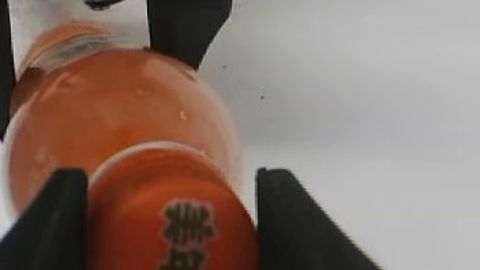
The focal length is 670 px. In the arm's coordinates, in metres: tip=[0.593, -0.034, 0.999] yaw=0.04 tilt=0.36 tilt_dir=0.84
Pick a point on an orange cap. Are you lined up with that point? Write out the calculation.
Orange cap: at (175, 262)
Where the gripper would land: (173, 224)
Error right in the picture: about -0.005 m
Error up in the picture: about 0.000 m
Picture right, in the arm's axes = (cos(yaw), sin(yaw)) = (cos(0.04), sin(0.04)) = (0.999, 0.040)
Picture up, in the arm's axes = (-sin(yaw), cos(yaw)) = (-0.040, 0.999)
Move = error right * picture right + error up * picture up = -0.005 * (0.999, 0.040) + 0.000 * (-0.040, 0.999) = (-0.005, 0.000) m
Goal = tip + move = (0.593, -0.034) + (-0.005, 0.000) = (0.588, -0.034) m
Length of the move = sqrt((-0.005)^2 + 0.000^2) = 0.005 m
Lined up (within 0.02 m)? 0.005 < 0.02, so yes
